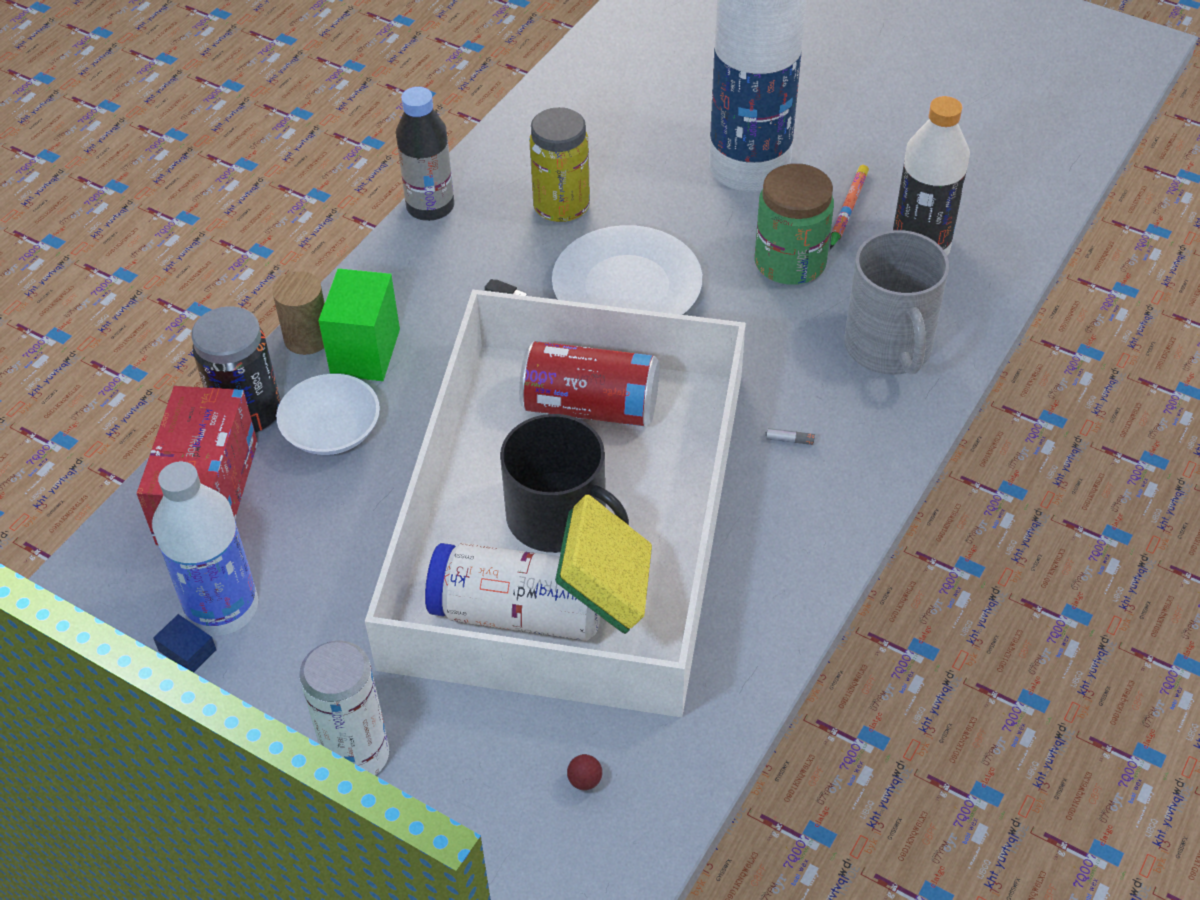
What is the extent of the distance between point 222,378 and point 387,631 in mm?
308

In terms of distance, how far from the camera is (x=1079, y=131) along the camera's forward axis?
1.819 meters

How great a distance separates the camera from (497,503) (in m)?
1.502

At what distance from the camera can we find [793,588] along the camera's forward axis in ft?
4.732

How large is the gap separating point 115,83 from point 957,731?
1936mm

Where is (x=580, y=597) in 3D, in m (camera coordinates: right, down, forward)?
(-0.015, 0.117, 1.319)

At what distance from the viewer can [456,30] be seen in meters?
3.159

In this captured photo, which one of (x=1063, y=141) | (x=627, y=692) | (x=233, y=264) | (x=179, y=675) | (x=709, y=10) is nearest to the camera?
(x=179, y=675)

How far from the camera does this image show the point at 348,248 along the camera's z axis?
9.140 feet

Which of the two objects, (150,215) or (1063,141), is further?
(150,215)

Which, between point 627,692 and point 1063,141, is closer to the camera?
point 627,692

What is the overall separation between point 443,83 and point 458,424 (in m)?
1.640

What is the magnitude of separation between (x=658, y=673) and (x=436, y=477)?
0.309m

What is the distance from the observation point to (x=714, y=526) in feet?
4.824

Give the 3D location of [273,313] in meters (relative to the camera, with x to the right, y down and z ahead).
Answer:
(-0.529, -0.221, 2.693)

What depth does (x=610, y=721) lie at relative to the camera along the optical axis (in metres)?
1.362

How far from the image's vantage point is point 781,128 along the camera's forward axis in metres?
1.710
